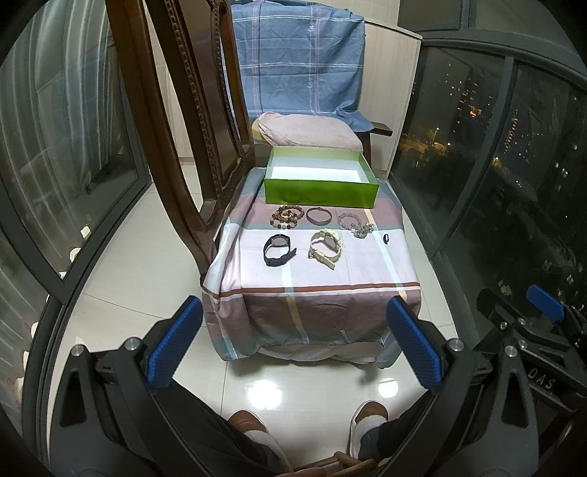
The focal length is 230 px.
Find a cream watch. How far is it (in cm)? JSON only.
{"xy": [327, 236], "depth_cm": 45.5}
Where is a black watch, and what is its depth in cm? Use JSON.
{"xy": [278, 240], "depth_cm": 44.4}
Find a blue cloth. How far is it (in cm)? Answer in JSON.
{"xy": [300, 52], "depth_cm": 94.6}
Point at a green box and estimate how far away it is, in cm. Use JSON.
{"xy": [325, 184], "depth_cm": 50.5}
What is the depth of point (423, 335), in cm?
7.2
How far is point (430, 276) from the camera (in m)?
0.93
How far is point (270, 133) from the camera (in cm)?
71.2
